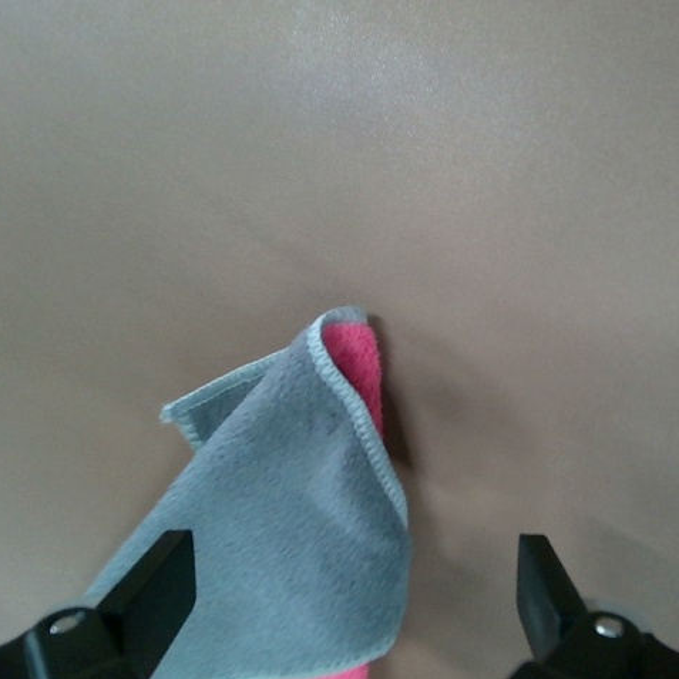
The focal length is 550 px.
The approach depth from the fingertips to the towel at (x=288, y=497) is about 1.2 in.
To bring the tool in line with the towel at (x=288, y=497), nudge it left.
